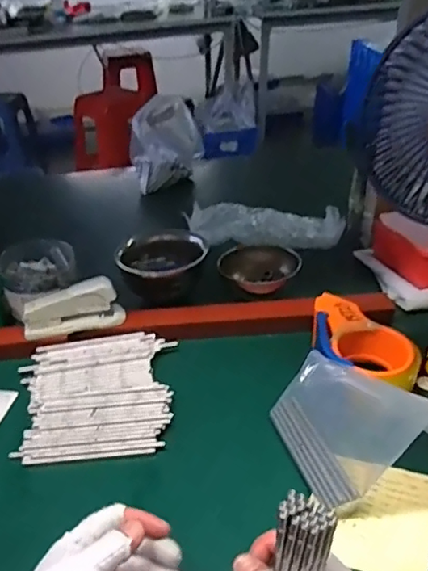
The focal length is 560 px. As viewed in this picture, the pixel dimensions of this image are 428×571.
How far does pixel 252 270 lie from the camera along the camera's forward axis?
0.79m

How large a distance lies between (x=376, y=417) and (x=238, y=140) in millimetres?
2588

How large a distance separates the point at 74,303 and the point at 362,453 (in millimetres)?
389

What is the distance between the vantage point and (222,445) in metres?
0.56

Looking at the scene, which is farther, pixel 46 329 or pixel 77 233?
pixel 77 233

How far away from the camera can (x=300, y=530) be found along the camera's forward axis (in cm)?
31.1

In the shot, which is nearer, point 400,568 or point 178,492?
point 400,568

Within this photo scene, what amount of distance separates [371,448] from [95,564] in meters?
0.24

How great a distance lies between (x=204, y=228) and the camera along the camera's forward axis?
0.92 metres

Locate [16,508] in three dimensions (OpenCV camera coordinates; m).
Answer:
(-0.186, 0.208, 0.483)

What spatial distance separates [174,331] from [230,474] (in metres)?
0.23

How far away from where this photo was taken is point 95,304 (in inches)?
27.01

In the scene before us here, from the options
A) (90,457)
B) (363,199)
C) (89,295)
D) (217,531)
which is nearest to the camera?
(217,531)

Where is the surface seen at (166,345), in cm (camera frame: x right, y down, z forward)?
(-5.9, 7.5, 68.2)

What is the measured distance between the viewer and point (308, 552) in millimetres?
312

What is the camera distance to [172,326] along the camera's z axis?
2.308 ft

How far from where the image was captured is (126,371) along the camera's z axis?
0.63 metres

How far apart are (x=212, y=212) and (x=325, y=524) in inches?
27.51

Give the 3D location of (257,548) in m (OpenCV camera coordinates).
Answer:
(0.030, 0.177, 0.352)

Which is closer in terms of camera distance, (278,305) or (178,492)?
(178,492)

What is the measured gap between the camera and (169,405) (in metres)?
0.58

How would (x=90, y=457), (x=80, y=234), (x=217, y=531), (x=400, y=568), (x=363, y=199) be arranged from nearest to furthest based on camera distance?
(x=400, y=568) → (x=217, y=531) → (x=90, y=457) → (x=363, y=199) → (x=80, y=234)

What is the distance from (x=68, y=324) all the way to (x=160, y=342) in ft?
0.39
